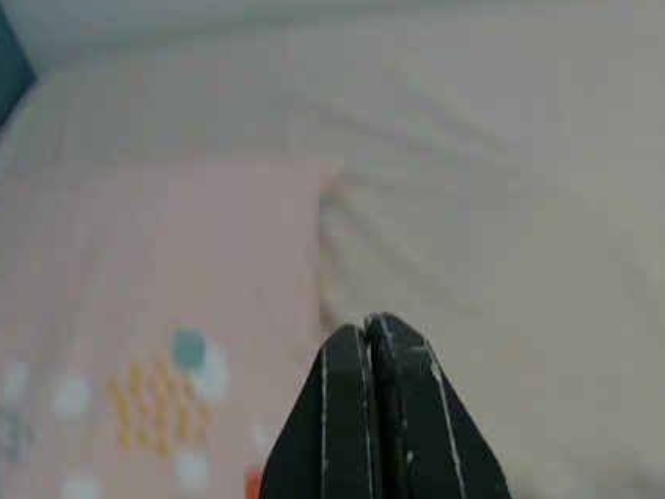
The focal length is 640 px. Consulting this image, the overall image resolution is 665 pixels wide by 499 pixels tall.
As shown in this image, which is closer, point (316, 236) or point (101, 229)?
point (101, 229)

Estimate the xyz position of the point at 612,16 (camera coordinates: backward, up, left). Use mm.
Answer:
(-802, 292, -351)

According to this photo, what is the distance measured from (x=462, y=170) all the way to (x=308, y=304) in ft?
0.792

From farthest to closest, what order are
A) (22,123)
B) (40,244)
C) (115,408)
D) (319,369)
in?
(22,123) > (40,244) > (115,408) > (319,369)

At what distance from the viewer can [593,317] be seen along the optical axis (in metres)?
0.489

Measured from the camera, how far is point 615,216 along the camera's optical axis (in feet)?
1.825

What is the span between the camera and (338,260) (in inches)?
21.94

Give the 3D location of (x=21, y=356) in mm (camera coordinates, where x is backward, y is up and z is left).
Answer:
(-364, -61, 177)

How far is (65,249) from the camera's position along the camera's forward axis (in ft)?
1.415

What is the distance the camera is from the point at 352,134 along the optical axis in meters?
0.677

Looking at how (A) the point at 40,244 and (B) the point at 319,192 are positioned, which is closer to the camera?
(A) the point at 40,244

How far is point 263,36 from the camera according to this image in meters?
0.828

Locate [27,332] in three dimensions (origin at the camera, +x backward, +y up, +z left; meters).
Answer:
(-0.376, -0.049, 0.180)

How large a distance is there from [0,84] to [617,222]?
0.722 meters

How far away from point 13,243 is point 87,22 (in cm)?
50.6

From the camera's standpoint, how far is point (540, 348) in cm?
47.5

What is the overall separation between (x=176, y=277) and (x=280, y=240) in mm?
93

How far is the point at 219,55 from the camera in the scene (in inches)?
31.81

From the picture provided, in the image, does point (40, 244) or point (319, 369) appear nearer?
point (319, 369)

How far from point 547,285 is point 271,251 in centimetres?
22.2

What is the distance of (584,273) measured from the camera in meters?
0.518

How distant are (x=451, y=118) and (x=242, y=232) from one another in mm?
311

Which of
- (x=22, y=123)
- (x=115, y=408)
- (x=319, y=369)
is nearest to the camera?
(x=319, y=369)
